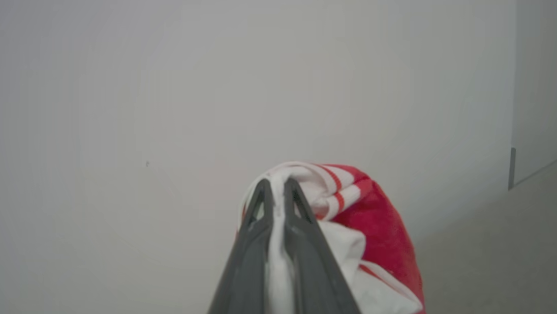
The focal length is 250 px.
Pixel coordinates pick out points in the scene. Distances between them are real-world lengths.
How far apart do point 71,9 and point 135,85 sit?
0.13 metres

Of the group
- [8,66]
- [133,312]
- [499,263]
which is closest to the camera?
[8,66]

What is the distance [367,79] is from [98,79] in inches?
17.21

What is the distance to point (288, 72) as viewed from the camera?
41.4 cm

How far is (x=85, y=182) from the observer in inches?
15.95

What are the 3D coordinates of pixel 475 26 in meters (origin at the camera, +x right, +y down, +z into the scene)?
(0.378, -0.249, 0.454)

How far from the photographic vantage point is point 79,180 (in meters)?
0.40

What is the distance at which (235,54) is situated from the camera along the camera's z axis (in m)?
0.39

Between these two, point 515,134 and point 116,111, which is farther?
point 515,134

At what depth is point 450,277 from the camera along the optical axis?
1.412 feet

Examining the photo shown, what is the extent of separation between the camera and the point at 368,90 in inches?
17.81

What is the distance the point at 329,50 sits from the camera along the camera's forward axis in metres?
0.42

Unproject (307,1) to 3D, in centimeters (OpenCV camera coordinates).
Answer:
(4.6, -24.7, 38.6)

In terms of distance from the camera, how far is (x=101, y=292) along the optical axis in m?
0.48

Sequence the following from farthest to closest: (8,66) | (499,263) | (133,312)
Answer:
(133,312), (499,263), (8,66)

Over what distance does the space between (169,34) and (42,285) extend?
20.33 inches

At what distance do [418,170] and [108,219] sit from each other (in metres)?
0.61

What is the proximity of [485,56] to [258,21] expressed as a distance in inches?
17.78

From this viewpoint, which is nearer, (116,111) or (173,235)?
(116,111)

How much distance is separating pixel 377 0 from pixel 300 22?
14.1cm

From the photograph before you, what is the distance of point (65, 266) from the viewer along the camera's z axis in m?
0.45

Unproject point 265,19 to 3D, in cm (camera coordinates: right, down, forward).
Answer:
(-2.1, -21.5, 38.3)
